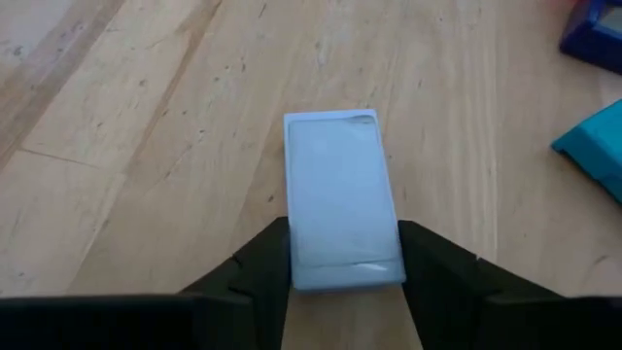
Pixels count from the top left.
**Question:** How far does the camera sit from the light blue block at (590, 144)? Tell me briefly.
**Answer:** The distance between the lens and the light blue block at (590, 144) is 11.2 centimetres.

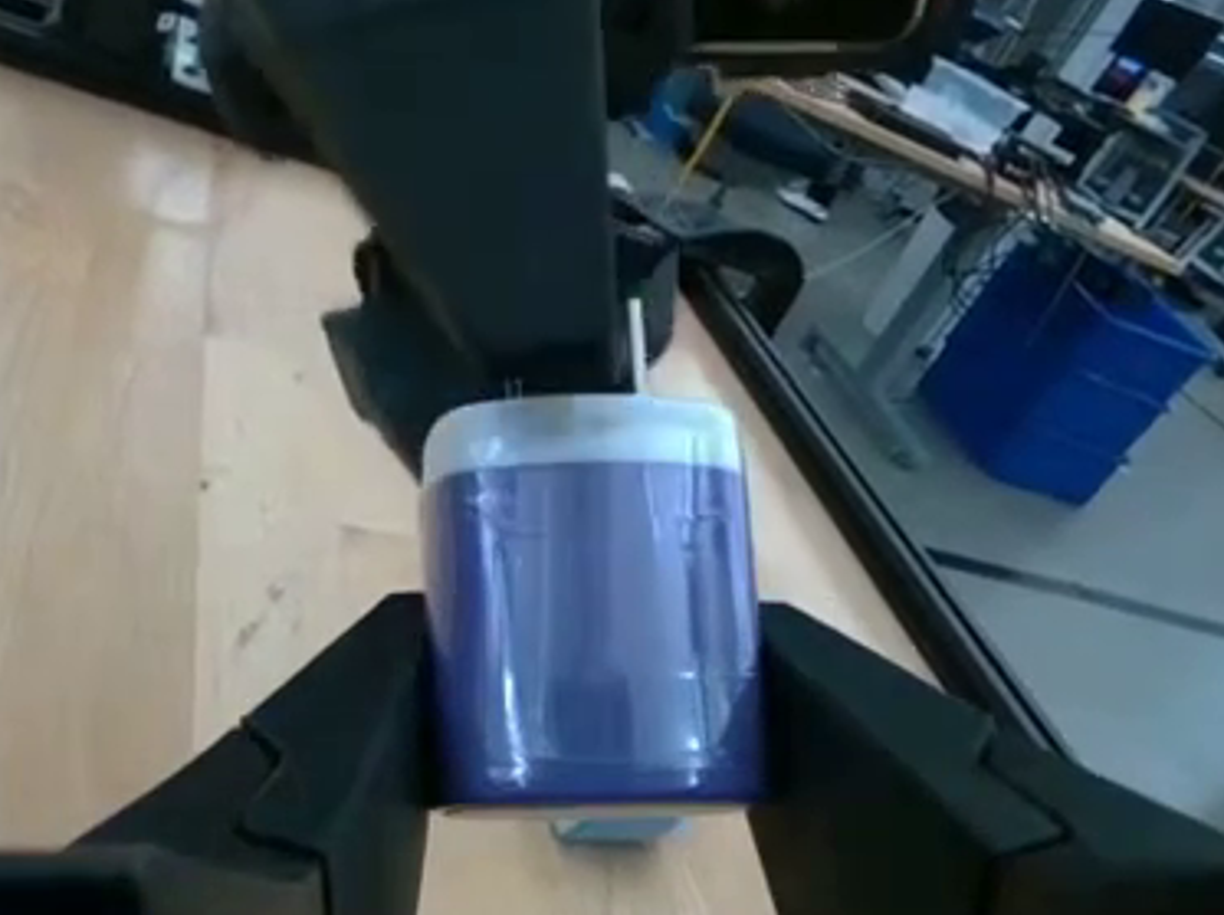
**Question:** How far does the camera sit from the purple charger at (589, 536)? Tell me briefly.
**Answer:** The distance between the lens and the purple charger at (589, 536) is 8.5 centimetres.

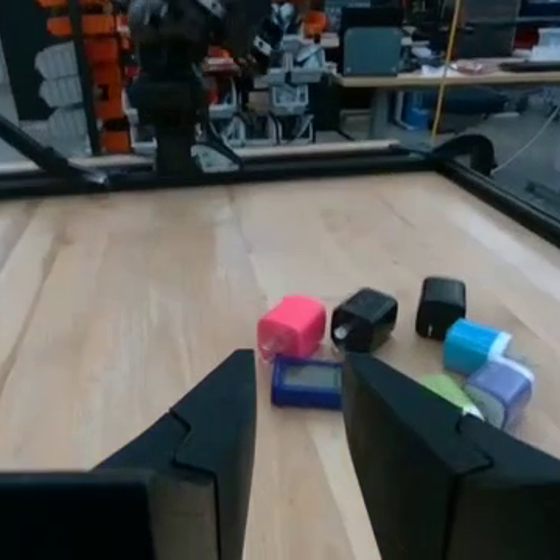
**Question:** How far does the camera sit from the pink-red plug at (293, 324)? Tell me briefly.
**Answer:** The distance between the lens and the pink-red plug at (293, 324) is 32.9 centimetres.

